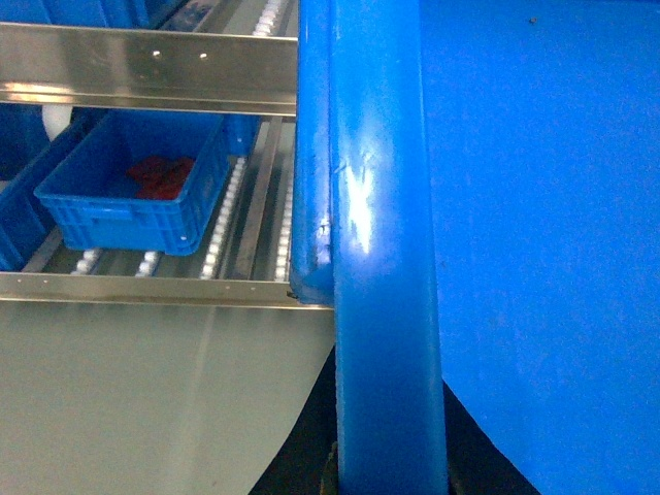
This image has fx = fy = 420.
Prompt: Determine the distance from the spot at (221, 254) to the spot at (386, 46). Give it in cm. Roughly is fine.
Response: Approx. 103 centimetres

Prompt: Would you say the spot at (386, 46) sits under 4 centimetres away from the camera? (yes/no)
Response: No

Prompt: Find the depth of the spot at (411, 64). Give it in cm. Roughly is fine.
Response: Approx. 7 centimetres

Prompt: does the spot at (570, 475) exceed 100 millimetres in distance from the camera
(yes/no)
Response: Yes

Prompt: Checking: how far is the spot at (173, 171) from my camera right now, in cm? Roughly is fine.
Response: Approx. 122 centimetres

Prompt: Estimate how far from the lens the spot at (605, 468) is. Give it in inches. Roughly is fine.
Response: Approx. 8 inches

